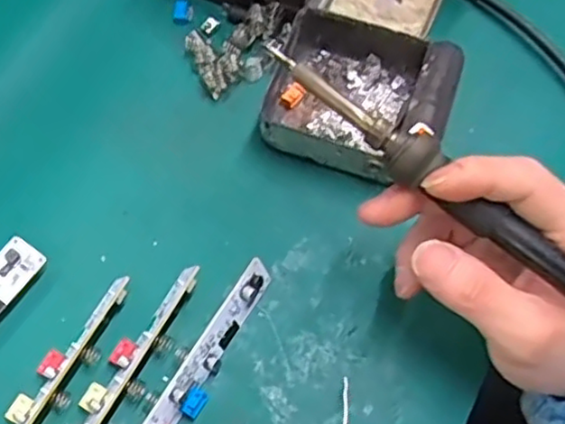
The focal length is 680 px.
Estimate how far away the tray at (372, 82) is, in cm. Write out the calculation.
Edge pixels: (275, 72), (449, 119)
Physical size ≈ 9.6 cm
Size in pixels = sqrt((449 - 275)^2 + (119 - 72)^2) = 180 px
Depth = focal length * physical size / size in pixels = 680 * 9.6 / 180 = 36.3 cm
